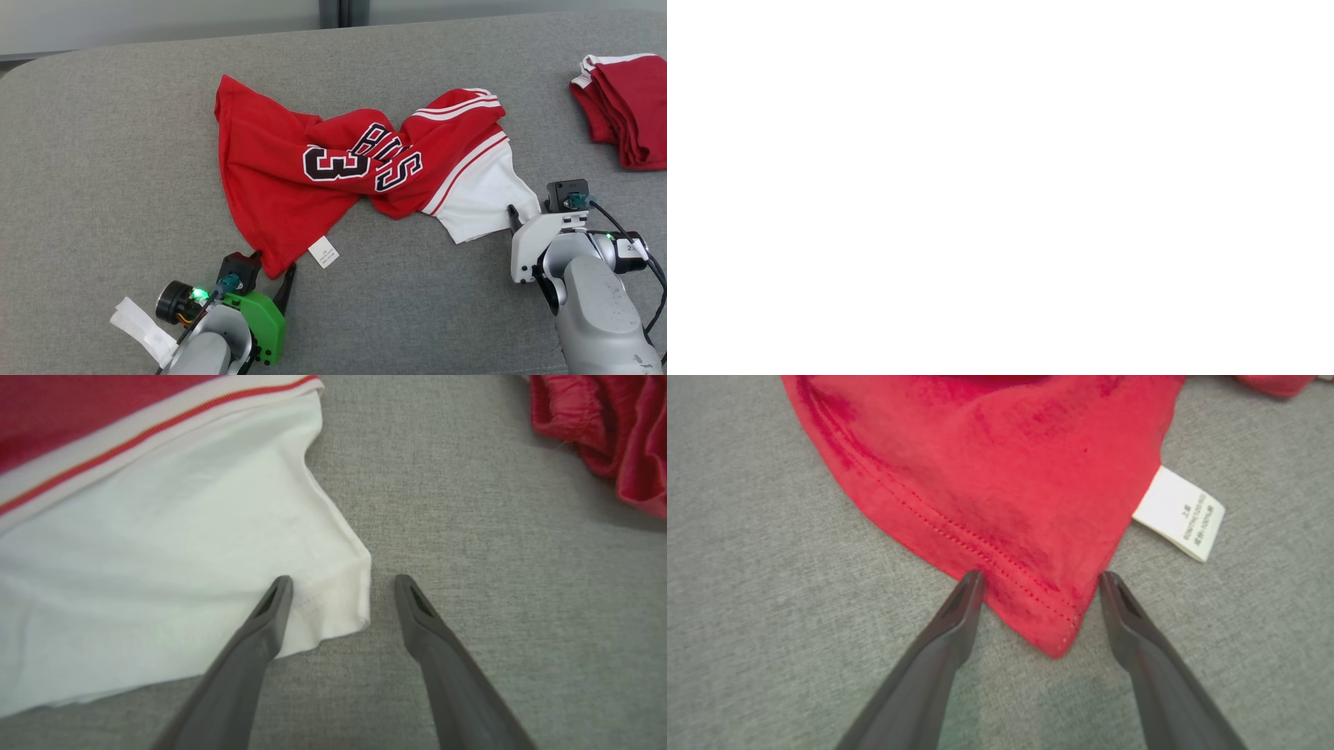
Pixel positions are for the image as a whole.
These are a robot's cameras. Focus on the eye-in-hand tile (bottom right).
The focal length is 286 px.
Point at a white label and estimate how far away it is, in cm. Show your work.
Pixel: (1179, 512)
Endpoints: (1146, 492), (1216, 535)
Size in the image = √((1216 − 1146)² + (535 − 492)²) = 82 px
Actual size ≈ 3.1 cm
Depth = focal length × actual size ÷ size in the image = 286 × 3.1 ÷ 82 = 10.8 cm
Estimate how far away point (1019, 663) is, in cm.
9.1
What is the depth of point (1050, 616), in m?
0.093
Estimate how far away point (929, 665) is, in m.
0.068
